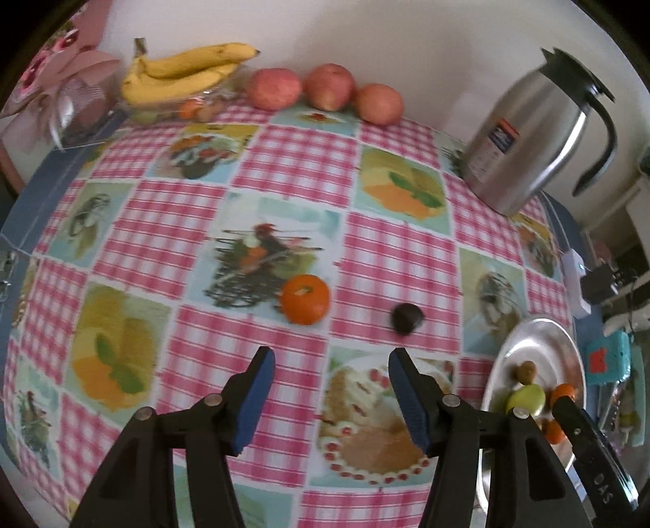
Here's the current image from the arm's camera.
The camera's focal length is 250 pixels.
Query: Suppose the camera were aimed squarely at the small orange at x=305, y=294. Which way, right or left, should it pan to center the green fruit at x=531, y=397?
[1] left
[2] right
Result: [2] right
Query: To find the brown fruit at x=527, y=371 in a copy of this photo flipped top-to-bottom, should you look on the right or left?
[1] right
[2] left
Result: [1] right
Query: If the items were listed from top to bottom as they appear in the image, would the green fruit at x=531, y=397 come after the small orange at x=305, y=294?
[1] yes
[2] no
Result: [1] yes
Query: Were this image turned on its side counterclockwise, would the small orange at x=305, y=294 be shown below or above the green fruit at x=531, y=397?
[1] above
[2] below
Result: [2] below
Query: Which vertical edge of the frame is the closest one to the brown fruit at x=527, y=371, left or right?
[1] left
[2] right
Result: [2] right
